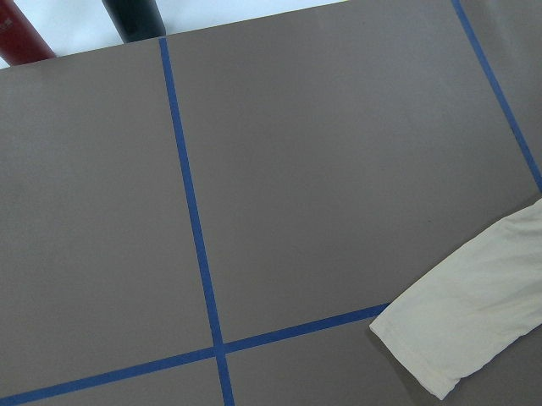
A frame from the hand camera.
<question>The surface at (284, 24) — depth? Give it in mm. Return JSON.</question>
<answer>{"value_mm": 522}</answer>
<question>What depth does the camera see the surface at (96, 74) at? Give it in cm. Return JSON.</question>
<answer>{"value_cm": 50}</answer>
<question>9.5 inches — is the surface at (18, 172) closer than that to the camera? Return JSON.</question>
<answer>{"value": false}</answer>
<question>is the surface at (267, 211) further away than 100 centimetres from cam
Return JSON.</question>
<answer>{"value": false}</answer>
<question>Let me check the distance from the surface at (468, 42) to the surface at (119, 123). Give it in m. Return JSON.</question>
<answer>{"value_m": 0.46}</answer>
